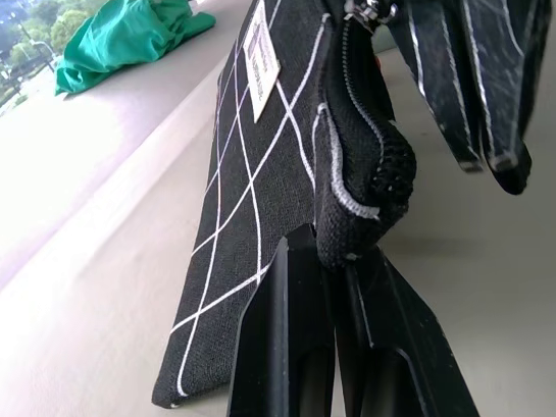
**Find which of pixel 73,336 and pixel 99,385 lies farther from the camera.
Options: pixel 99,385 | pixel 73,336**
pixel 73,336

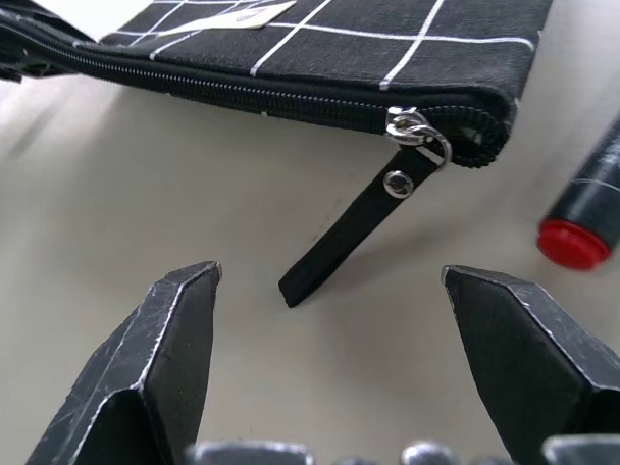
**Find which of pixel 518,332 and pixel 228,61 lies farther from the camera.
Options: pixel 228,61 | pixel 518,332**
pixel 228,61

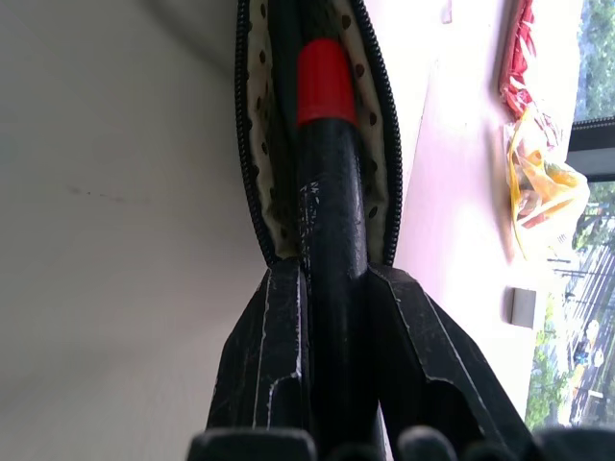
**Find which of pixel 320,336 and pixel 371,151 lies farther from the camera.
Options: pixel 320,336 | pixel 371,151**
pixel 371,151

